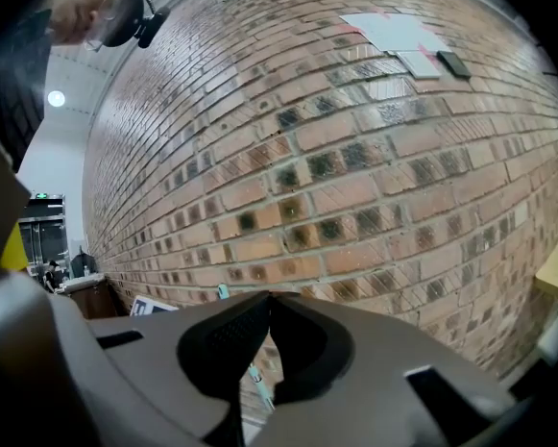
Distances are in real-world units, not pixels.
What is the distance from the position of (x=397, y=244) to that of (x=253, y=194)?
30.0cm

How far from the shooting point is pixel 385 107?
202 mm

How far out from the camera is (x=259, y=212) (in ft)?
0.979

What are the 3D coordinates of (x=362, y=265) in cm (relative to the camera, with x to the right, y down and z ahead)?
(15.8, 8.0, 25.0)

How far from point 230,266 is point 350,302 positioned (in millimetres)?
277

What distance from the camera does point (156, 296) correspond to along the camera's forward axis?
1.598 feet

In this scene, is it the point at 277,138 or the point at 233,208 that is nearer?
the point at 277,138

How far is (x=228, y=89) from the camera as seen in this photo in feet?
0.962

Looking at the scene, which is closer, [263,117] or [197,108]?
[263,117]

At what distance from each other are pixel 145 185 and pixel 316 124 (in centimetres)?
63.2

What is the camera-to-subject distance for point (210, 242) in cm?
34.5

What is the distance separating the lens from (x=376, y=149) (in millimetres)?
221

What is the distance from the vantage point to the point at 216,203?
0.329 meters

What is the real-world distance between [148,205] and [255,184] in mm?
471

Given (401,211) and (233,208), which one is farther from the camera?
(233,208)

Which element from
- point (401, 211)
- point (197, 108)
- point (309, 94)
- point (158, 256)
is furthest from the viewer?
point (158, 256)

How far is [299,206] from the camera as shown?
10.81 inches

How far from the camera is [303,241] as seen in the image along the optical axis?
279mm

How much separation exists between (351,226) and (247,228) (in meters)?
0.210

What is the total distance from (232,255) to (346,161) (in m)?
0.310

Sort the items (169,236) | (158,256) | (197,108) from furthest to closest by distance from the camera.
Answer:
(158,256) → (169,236) → (197,108)

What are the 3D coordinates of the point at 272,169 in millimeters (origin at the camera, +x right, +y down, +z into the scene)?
(-13, -109, 282)

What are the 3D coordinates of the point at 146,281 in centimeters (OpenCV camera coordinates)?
(-61.3, 27.5, 50.3)
